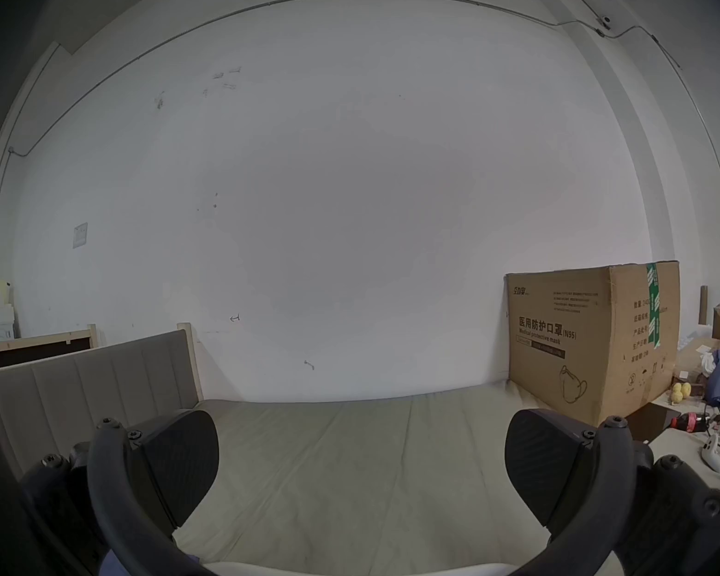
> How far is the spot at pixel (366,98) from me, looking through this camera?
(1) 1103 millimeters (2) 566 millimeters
(1)
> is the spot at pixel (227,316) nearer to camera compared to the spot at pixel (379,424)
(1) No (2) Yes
(1)
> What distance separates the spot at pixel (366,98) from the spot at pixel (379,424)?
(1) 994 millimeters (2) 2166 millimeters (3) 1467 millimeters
(3)
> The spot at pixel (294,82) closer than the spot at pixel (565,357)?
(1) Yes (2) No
(2)
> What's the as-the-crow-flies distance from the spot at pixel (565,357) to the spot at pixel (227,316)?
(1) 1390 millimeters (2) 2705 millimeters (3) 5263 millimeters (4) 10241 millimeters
(1)
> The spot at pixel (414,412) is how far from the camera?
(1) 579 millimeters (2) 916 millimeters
(2)
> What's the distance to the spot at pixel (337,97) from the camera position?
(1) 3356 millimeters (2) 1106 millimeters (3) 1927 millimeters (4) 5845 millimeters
(2)
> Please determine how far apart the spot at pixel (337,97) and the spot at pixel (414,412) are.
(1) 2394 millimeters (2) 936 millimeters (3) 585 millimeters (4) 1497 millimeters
(4)
